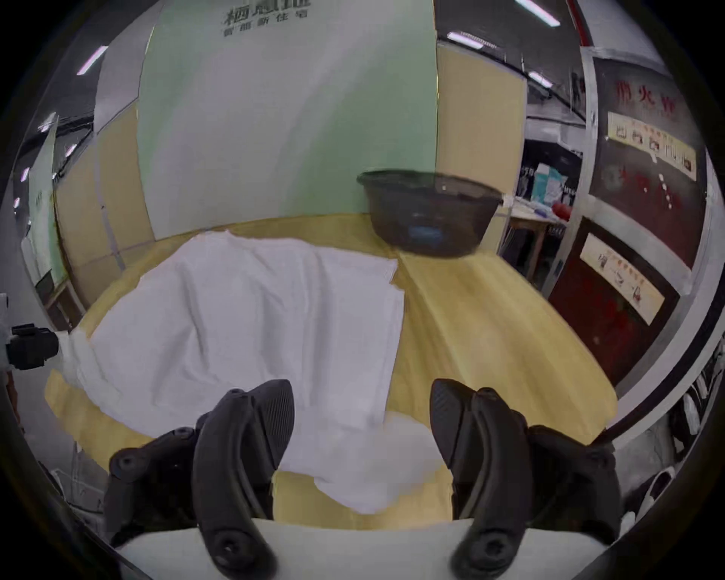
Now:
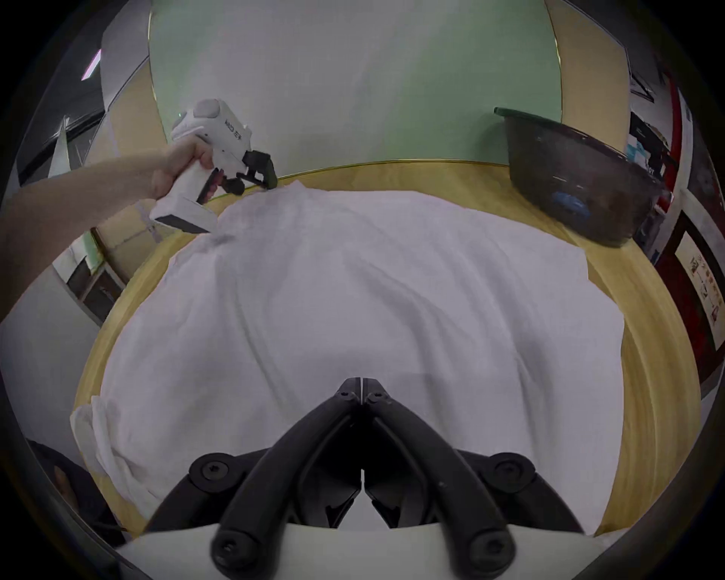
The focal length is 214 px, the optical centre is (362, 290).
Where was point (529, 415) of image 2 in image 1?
[305, 337]
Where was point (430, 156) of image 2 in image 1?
[325, 210]
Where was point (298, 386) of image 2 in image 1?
[205, 325]
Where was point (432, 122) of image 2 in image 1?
[325, 185]
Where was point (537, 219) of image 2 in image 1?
[376, 247]
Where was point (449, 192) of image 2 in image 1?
[321, 236]
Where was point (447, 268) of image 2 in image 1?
[288, 277]
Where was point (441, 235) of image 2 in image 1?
[294, 261]
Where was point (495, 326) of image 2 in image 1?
[301, 301]
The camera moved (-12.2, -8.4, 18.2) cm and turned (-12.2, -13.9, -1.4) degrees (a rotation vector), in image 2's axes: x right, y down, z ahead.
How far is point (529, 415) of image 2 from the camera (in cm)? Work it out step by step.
Match in image 1: (305, 337)
Lens distortion: too large to triangulate
Estimated depth ≈ 10.0 cm
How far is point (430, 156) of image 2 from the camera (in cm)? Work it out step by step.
Match in image 1: (325, 210)
Lens distortion: too large to triangulate
Estimated depth ≈ 43.5 cm
